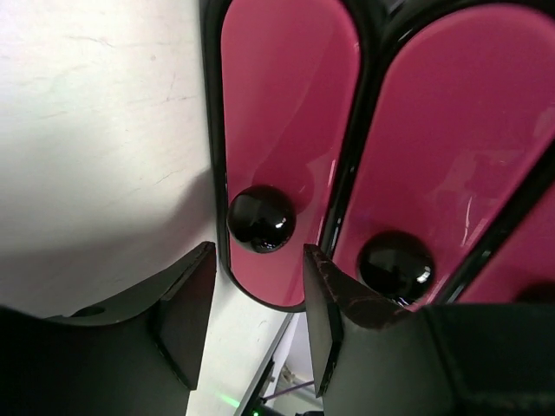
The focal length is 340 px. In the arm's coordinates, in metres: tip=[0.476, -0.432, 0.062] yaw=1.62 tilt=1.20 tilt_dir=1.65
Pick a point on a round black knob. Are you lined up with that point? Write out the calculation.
Round black knob: at (261, 214)
Going straight down, the gripper lands at: (258, 249)
Gap right in the image ~ 0.010 m
Gap up in the image ~ 0.012 m
Image right, in the arm's axes = (cos(yaw), sin(yaw)) = (cos(1.62), sin(1.62)) = (-0.049, 0.999)
Image up, in the arm's axes = (-sin(yaw), cos(yaw)) = (-0.999, -0.049)
Move = gap right * image right + gap up * image up = 0.010 * (-0.049, 0.999) + 0.012 * (-0.999, -0.049) = (-0.012, 0.009) m
Goal = tip + move = (0.476, -0.432) + (-0.012, 0.009) = (0.464, -0.423) m
Distance to move = sqrt((-0.012)**2 + 0.009**2) = 0.015 m
Lined up (within 0.02 m)? 0.015 < 0.02, so yes
